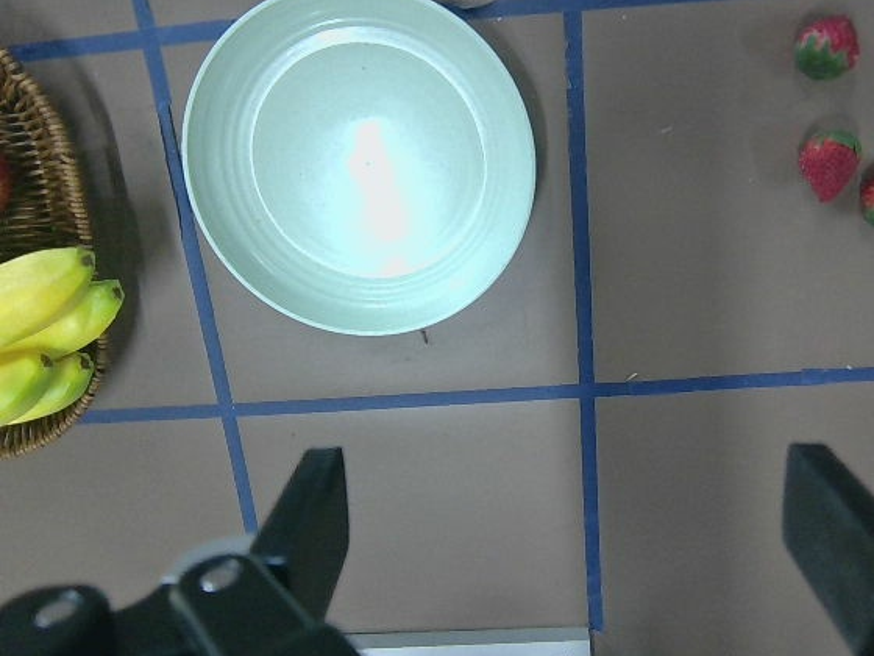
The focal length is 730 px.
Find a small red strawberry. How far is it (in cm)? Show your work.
Location: (831, 153)
Edge pixels: (811, 185), (846, 133)
Size in the image = √((846 - 811)² + (185 - 133)²) = 63 px
Real size ≈ 3.2 cm
Depth = focal length · real size / size in the image = 730 · 3.2 / 63 = 37.1 cm
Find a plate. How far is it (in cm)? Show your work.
Location: (359, 141)
Edge pixels: (183, 157), (534, 157)
Size in the image = 534 - 183 = 351 px
Real size ≈ 19.6 cm
Depth = focal length · real size / size in the image = 730 · 19.6 / 351 = 40.8 cm
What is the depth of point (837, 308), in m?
0.451
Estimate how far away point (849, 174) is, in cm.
40.2
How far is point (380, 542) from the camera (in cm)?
51.4
